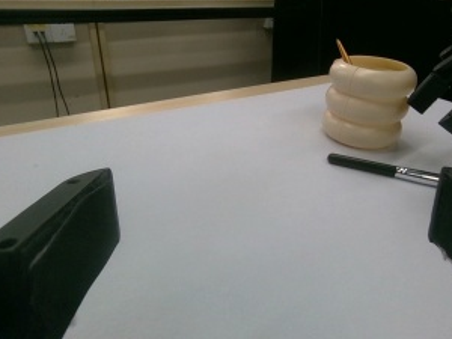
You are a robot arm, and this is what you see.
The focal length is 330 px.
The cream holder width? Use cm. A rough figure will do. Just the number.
10
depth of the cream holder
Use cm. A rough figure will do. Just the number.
37
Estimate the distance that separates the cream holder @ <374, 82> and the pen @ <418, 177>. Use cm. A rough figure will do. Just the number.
11
